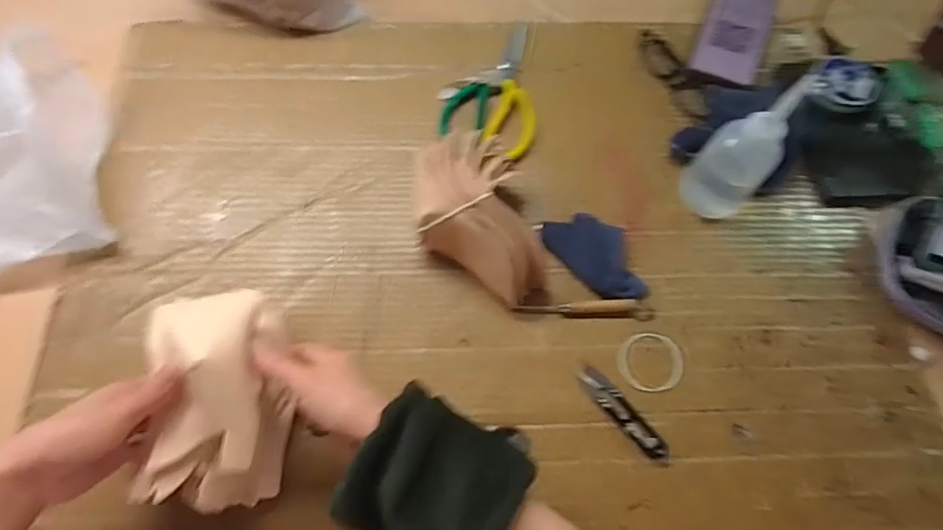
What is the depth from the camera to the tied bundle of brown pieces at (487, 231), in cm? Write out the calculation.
Edges: (448, 135), (513, 308)
True size parallel to the image plane ≈ 17.3 cm
Apparent size = √((513 − 448)² + (308 − 135)²) = 185 px
Focal length ≈ 530 px
Distance from the camera = focal length × true size / apparent size = 530 × 17.3 / 185 = 49.6 cm
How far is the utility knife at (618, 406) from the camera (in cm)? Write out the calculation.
Edges: (581, 369), (668, 459)
True size parallel to the image plane ≈ 11.1 cm
Apparent size = √((668 − 581)² + (459 − 369)²) = 125 px
Distance from the camera = focal length × true size / apparent size = 530 × 11.1 / 125 = 47.1 cm
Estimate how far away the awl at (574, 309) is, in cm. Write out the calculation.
Edges: (517, 306), (654, 311)
True size parallel to the image plane ≈ 13.0 cm
Apparent size = √((654 − 517)² + (311 − 306)²) = 137 px
Distance from the camera = focal length × true size / apparent size = 530 × 13.0 / 137 = 50.3 cm
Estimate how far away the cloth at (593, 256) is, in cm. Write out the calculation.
Edges: (561, 221), (641, 299)
True size parallel to the image plane ≈ 11.2 cm
Apparent size = √((641 − 561)² + (299 − 221)²) = 112 px
Distance from the camera = focal length × true size / apparent size = 530 × 11.2 / 112 = 53.0 cm
